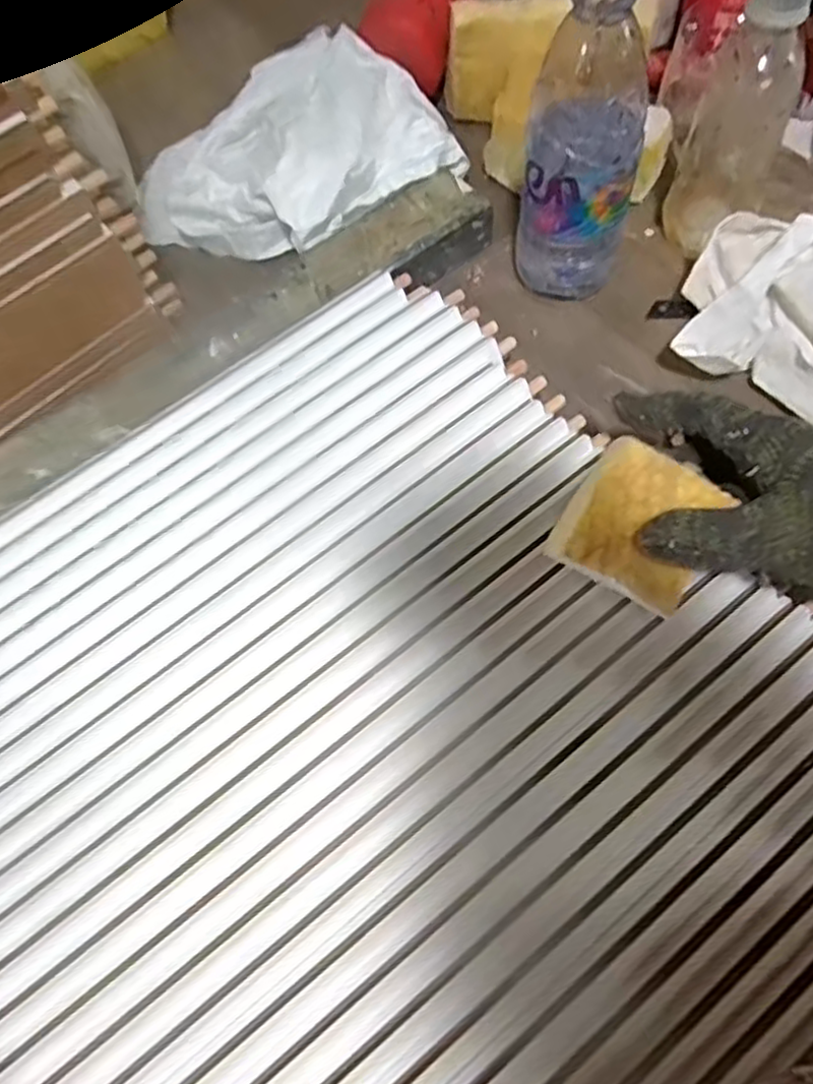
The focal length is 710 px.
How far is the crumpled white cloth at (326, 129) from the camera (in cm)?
53.7
